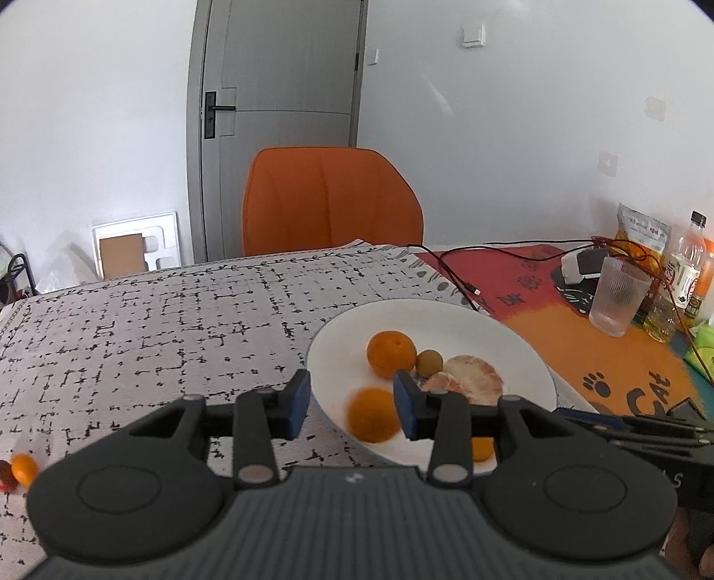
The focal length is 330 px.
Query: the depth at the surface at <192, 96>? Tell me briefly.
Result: Its depth is about 120.5 centimetres.
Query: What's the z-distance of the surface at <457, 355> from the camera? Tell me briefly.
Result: Roughly 31.0 centimetres from the viewpoint.
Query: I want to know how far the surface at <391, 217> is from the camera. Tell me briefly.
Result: Depth: 84.1 centimetres.
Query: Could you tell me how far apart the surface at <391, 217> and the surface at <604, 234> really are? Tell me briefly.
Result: That's roughly 56.0 centimetres.
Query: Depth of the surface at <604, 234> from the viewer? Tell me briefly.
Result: Somewhere near 63.5 centimetres.
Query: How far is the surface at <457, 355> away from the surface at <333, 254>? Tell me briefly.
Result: Roughly 29.2 centimetres in a straight line.
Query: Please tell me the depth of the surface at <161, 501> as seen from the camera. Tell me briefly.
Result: The camera is 4.5 centimetres from the surface at <161, 501>.
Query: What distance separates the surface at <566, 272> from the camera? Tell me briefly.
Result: The surface at <566, 272> sits about 53.1 centimetres away.
